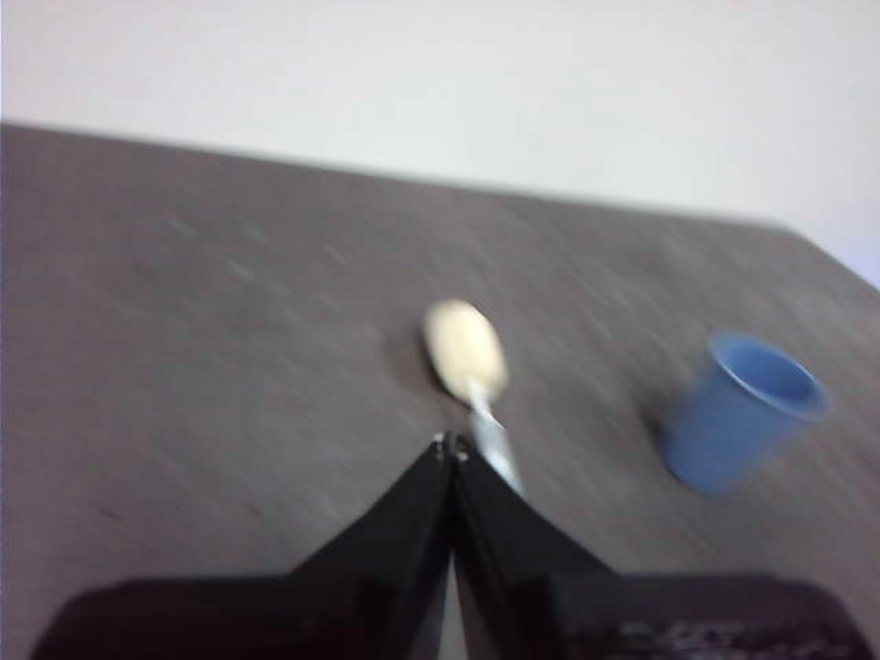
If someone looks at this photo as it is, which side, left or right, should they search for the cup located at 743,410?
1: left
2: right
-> 2
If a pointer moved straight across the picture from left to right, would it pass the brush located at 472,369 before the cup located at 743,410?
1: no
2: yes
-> 2
